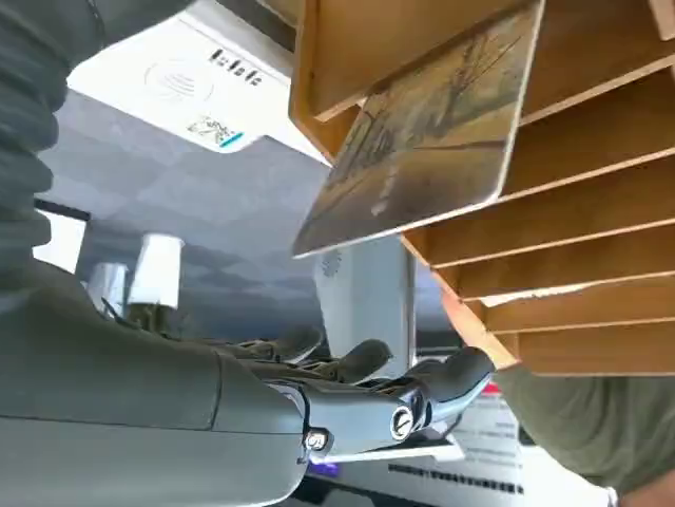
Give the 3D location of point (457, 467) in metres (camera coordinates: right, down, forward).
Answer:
(1.209, 2.162, 4.533)

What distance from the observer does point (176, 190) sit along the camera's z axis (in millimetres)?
2093

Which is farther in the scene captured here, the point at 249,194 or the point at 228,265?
the point at 228,265

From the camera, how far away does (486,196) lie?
0.072m

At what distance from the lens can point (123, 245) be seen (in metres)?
2.936

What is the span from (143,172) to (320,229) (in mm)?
2027

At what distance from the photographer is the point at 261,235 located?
8.632 ft

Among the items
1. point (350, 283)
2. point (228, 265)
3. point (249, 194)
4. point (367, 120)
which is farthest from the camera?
point (228, 265)

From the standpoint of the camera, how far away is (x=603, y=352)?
20.4 cm

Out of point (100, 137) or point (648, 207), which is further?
point (100, 137)

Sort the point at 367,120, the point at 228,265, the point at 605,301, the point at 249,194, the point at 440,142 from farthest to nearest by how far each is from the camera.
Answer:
the point at 228,265 → the point at 249,194 → the point at 605,301 → the point at 367,120 → the point at 440,142

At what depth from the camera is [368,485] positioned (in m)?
5.113

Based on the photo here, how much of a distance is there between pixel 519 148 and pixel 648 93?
0.124 feet

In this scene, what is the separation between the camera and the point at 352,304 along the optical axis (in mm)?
1285

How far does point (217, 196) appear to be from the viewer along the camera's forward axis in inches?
84.42

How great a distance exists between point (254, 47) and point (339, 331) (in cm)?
116.7

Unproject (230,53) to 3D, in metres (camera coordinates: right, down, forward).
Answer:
(-0.042, -0.079, 0.183)

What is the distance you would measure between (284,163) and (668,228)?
175.0cm

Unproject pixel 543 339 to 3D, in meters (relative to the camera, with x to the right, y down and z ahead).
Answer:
(0.104, 0.043, 0.225)

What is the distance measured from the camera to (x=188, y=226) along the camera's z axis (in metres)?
2.547

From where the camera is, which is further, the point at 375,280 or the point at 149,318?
the point at 149,318

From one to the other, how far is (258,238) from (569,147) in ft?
8.540

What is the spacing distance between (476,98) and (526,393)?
1.802 ft
